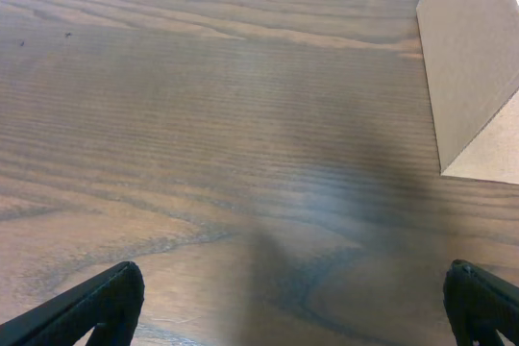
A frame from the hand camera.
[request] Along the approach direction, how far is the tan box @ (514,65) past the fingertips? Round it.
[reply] approx. 9 centimetres
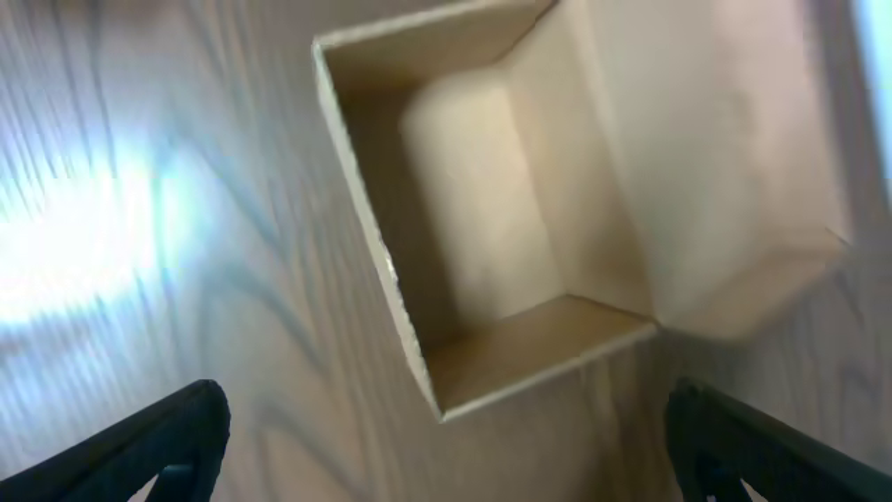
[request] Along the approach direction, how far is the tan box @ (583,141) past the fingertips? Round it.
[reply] approx. 19 centimetres
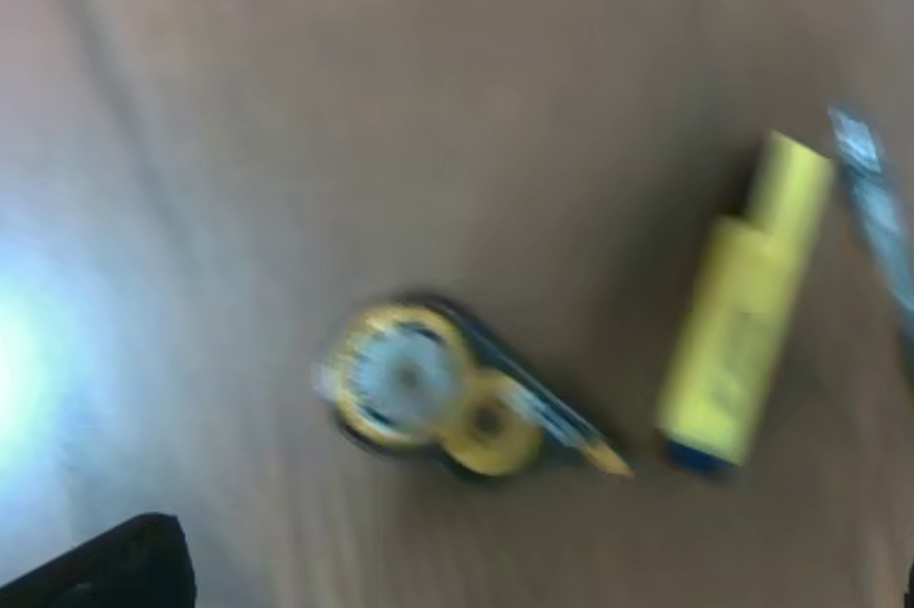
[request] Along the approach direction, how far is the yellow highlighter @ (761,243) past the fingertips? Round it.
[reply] approx. 17 centimetres
